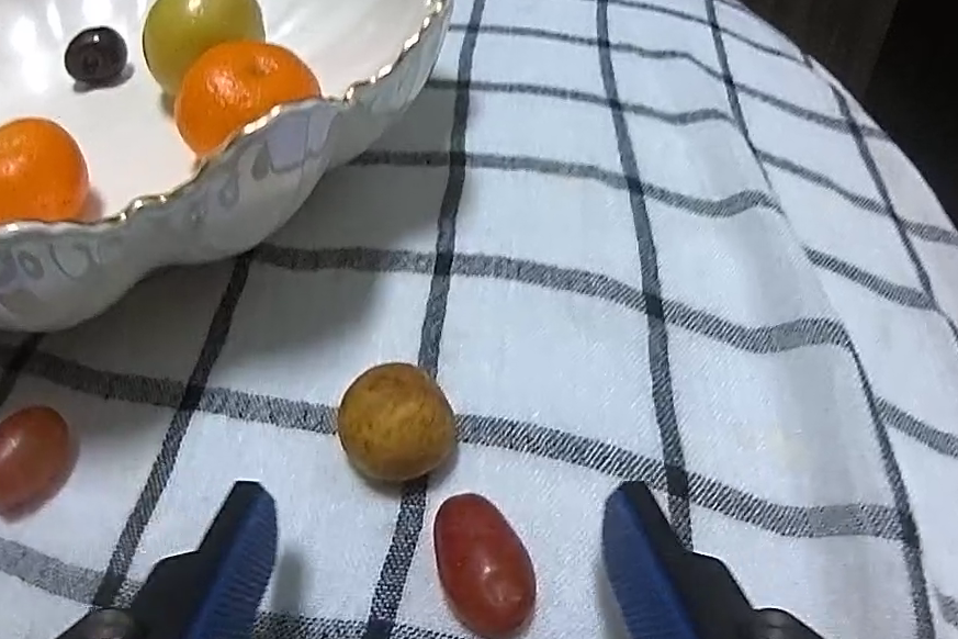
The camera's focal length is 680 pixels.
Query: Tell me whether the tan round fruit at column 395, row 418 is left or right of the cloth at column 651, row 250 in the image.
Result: Left.
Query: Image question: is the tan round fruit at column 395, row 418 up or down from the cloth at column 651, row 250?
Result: Down.
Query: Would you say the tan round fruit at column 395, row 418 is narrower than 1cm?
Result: No.
